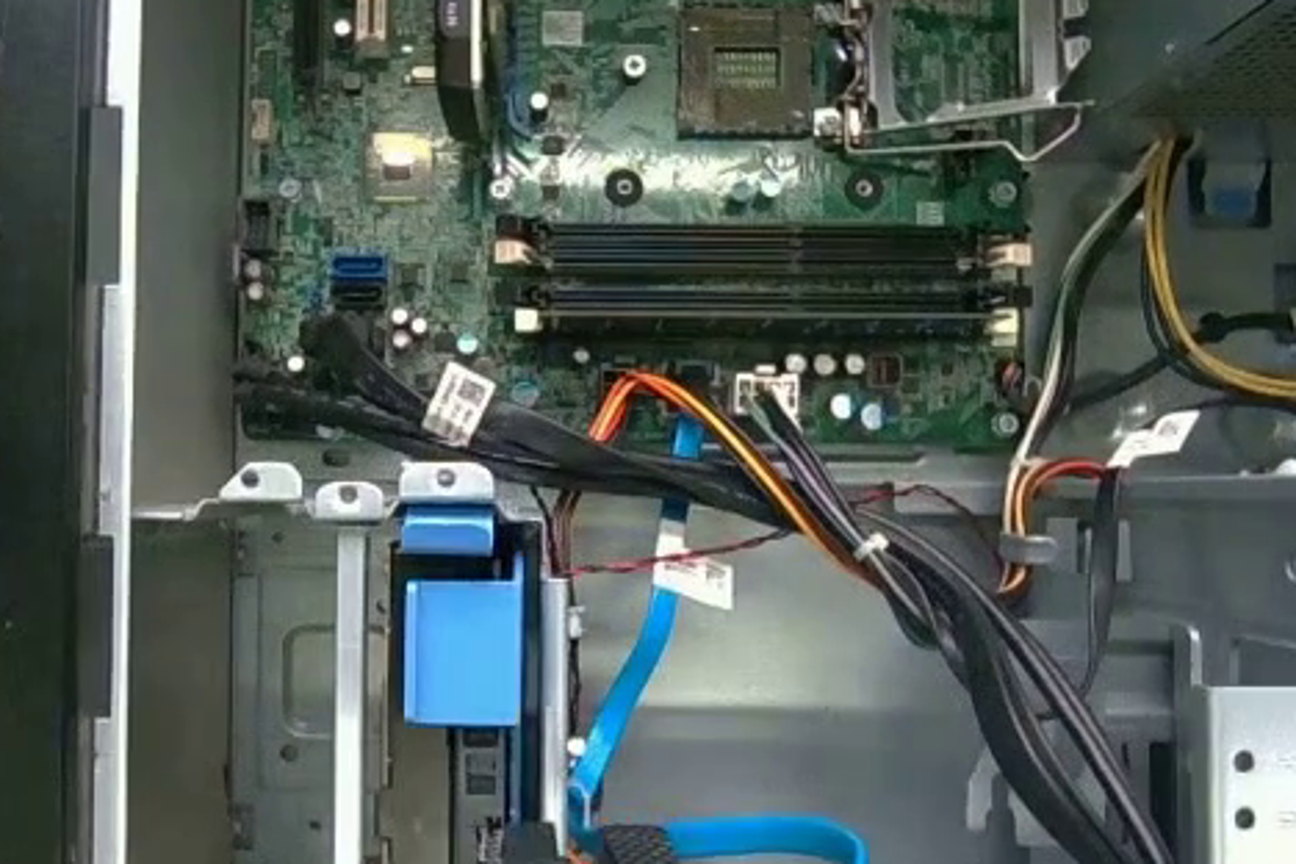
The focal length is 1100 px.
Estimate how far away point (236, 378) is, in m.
0.321
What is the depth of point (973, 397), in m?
0.340
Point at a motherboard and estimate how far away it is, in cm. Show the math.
Location: (630, 59)
Opposite edges: (249, 89), (994, 115)
Size in pixels = sqrt((994 - 249)**2 + (115 - 89)**2) = 745 px
Actual size ~ 22.7 cm
Distance = focal length * actual size / size in pixels = 1100 * 22.7 / 745 = 33.5 cm
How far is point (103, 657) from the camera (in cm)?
19.1
